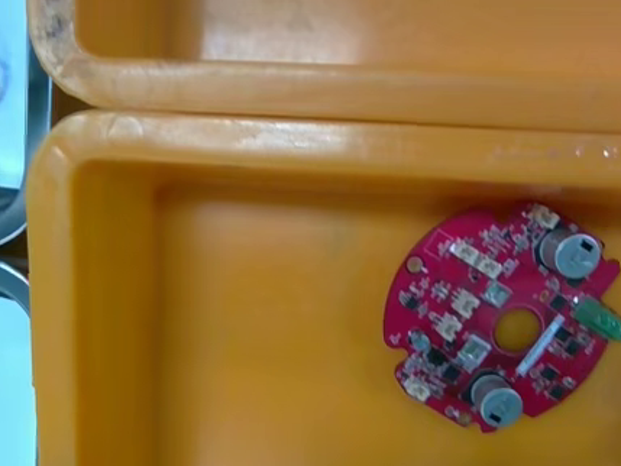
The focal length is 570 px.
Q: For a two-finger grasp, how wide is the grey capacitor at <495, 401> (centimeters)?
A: 2.0 centimeters
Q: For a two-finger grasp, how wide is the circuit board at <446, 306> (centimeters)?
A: 8.7 centimeters
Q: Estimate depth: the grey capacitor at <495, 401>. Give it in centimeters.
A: 21.6 centimeters
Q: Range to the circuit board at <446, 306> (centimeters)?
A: 22.2 centimeters
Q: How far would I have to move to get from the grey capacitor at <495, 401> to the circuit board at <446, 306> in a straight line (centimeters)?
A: 4.1 centimeters
